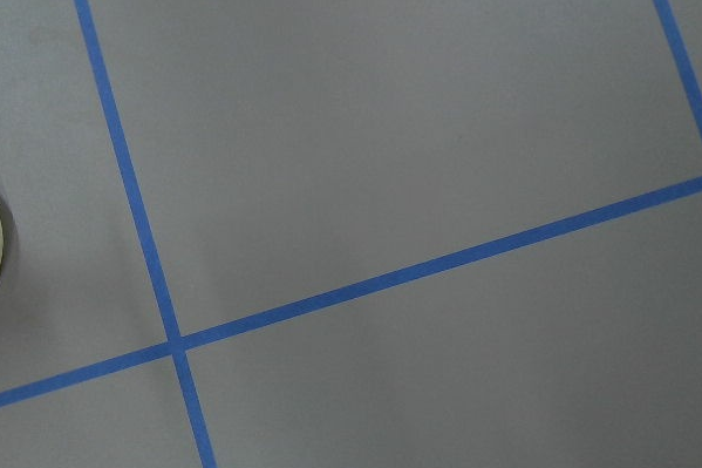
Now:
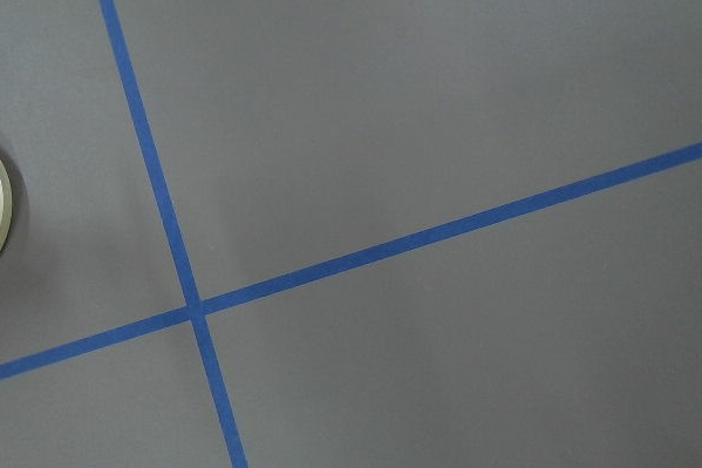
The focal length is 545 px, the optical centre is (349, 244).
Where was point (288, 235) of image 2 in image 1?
[265, 274]
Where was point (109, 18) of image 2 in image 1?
[96, 64]
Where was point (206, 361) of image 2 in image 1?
[186, 394]
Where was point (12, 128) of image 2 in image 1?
[3, 169]
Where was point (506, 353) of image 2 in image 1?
[470, 389]
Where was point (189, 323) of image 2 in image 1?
[170, 357]
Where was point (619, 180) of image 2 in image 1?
[578, 225]
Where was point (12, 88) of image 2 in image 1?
[3, 131]
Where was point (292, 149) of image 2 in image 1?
[269, 193]
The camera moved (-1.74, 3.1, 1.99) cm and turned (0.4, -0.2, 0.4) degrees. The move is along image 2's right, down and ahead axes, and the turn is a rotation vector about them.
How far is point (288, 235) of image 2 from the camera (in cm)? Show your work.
In image 1: (265, 274)
Lens distortion: small
Without the rotation = (265, 274) rotated by (-0.4, 0.2, -0.4) degrees = (267, 278)
Parallax in y = 278 - 235 = 43 px
Pixels from centre = 278 - 244 = 34 px
Depth = (focal length * move down - pixels from centre * move ahead) / parallax = (545 * 3.1 - 34 * 1.99) / 43 = (1689.5 - 67.66) / 43 = 1621.84 / 43 = 37.7 cm
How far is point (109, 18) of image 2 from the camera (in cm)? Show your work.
In image 1: (96, 64)
Lens distortion: small
Without the rotation = (96, 64) rotated by (-0.4, 0.2, -0.4) degrees = (98, 70)
Parallax in y = 70 - 18 = 52 px
Pixels from centre = 70 - 244 = -174 px
Depth = (focal length * move down - pixels from centre * move ahead) / parallax = (545 * 3.1 - (-174) * 1.99) / 52 = (1689.5 - (-346.26)) / 52 = 2035.76 / 52 = 39.1 cm
